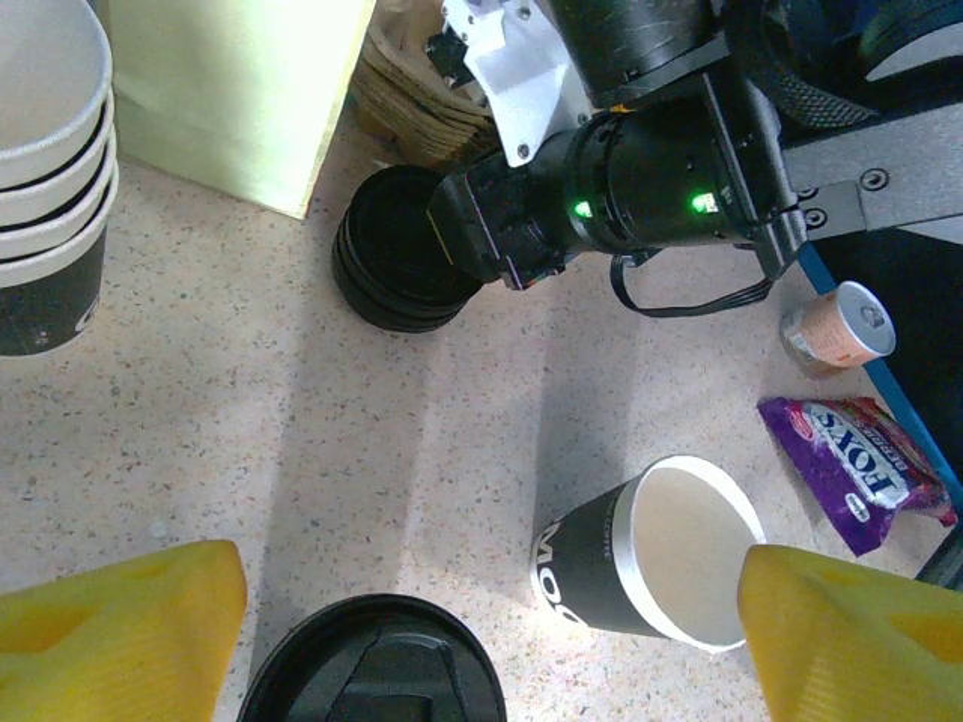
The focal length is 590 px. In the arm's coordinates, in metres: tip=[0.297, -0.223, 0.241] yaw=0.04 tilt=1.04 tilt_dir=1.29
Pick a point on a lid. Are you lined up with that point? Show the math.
Lid: pixel (379, 658)
Where the gripper would land, going straight down: (318, 620)
Gap right in the image ≈ 0.018 m
Gap up in the image ≈ -0.011 m
Image right, in the arm's axes = (cos(yaw), sin(yaw)) = (cos(0.04), sin(0.04)) = (0.999, 0.040)
Image up, in the arm's axes = (-sin(yaw), cos(yaw)) = (-0.040, 0.999)
Move = gap right * image right + gap up * image up = 0.018 * (0.999, 0.040) + (-0.011) * (-0.040, 0.999) = (0.018, -0.010) m
Goal = tip + move = (0.297, -0.223) + (0.018, -0.010) = (0.315, -0.233) m
Distance to move = sqrt(0.018^2 + (-0.010)^2) = 0.021 m
Lined up (within 0.02 m)? 0.021 >= 0.02, so no
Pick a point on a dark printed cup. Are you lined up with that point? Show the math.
Dark printed cup: pixel (643, 560)
Where the gripper would land, going straight down: (318, 620)
Gap right in the image ≈ 0.138 m
Gap up in the image ≈ 0.029 m
Image right, in the arm's axes = (cos(yaw), sin(yaw)) = (cos(0.04), sin(0.04)) = (0.999, 0.040)
Image up, in the arm's axes = (-sin(yaw), cos(yaw)) = (-0.040, 0.999)
Move = gap right * image right + gap up * image up = 0.138 * (0.999, 0.040) + 0.029 * (-0.040, 0.999) = (0.137, 0.034) m
Goal = tip + move = (0.297, -0.223) + (0.137, 0.034) = (0.434, -0.189) m
Distance to move = sqrt(0.137^2 + 0.034^2) = 0.141 m
Lined up (within 0.02 m)? 0.141 >= 0.02, so no
